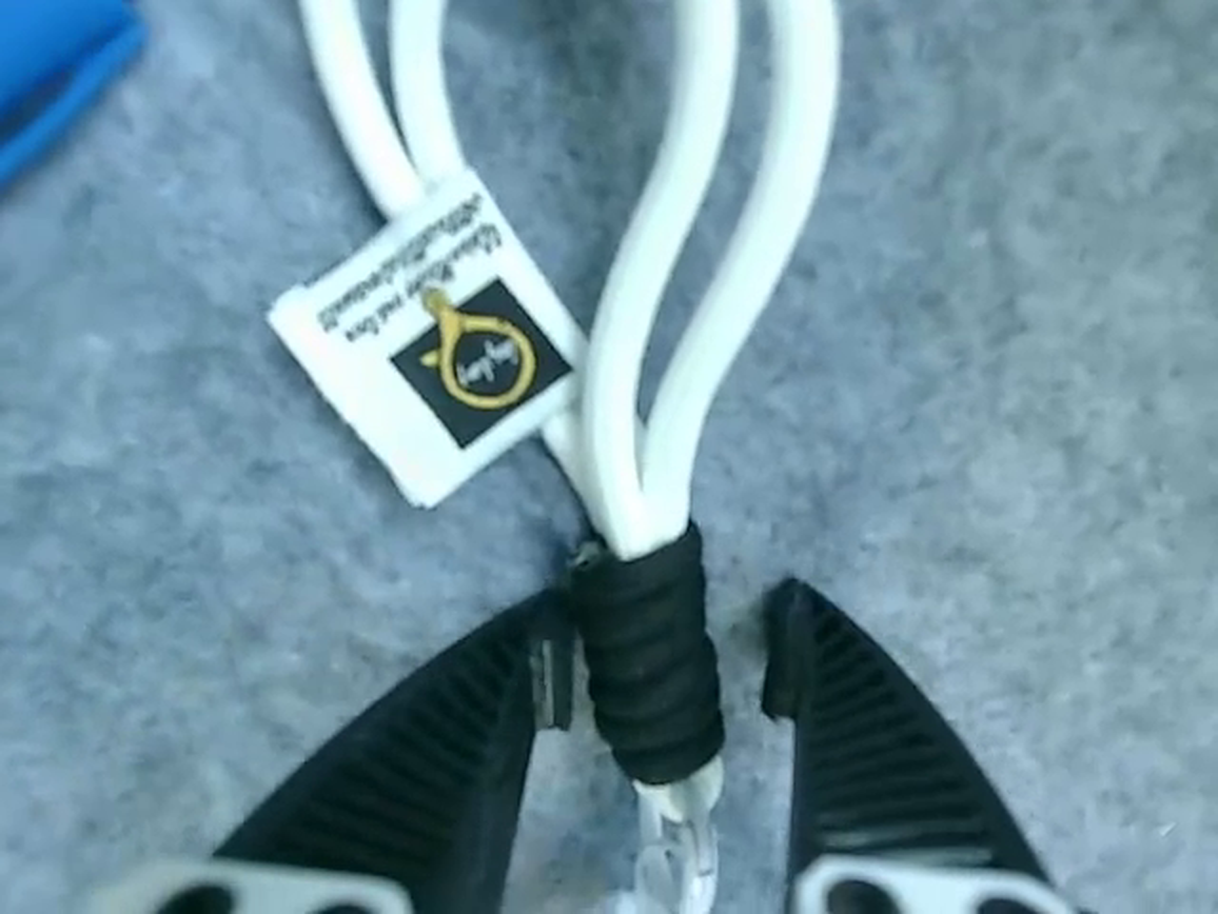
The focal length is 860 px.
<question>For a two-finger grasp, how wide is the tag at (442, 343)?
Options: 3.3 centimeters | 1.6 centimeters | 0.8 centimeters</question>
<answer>3.3 centimeters</answer>
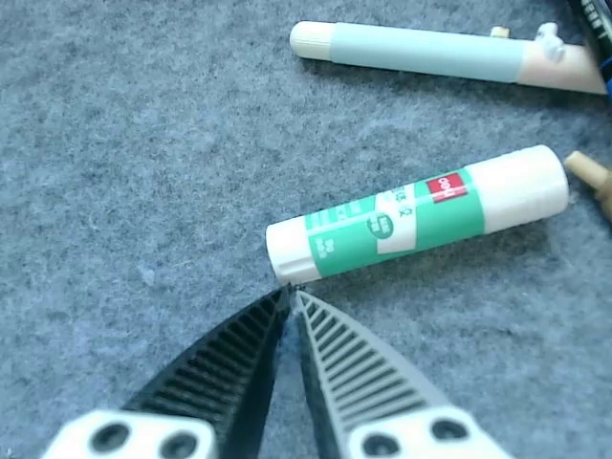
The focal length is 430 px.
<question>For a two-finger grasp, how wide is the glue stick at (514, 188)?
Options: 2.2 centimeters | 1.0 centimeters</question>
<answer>2.2 centimeters</answer>
